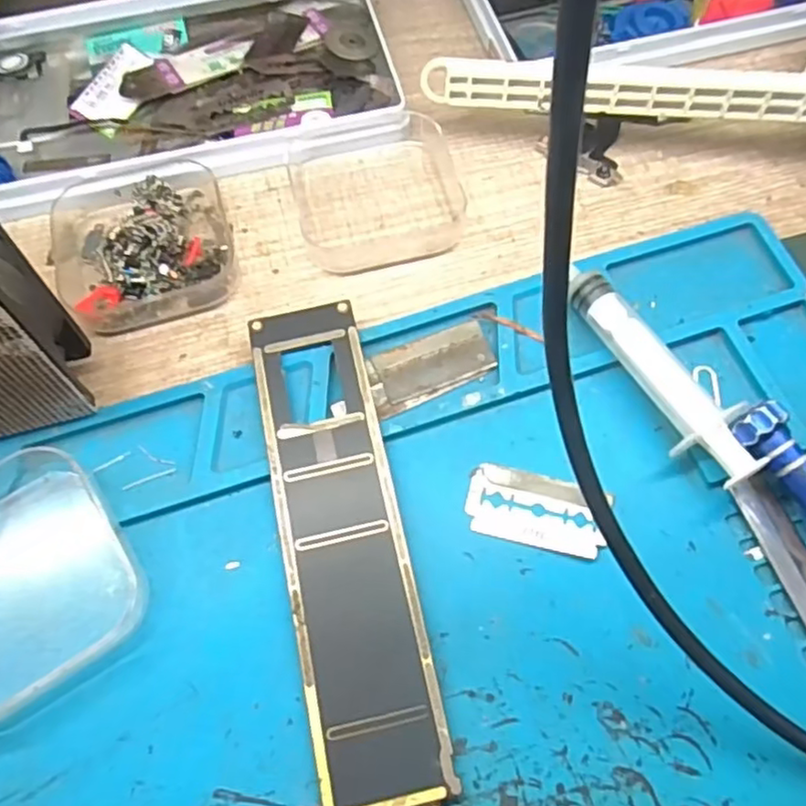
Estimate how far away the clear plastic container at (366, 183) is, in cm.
25.8
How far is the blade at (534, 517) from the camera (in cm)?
20.2
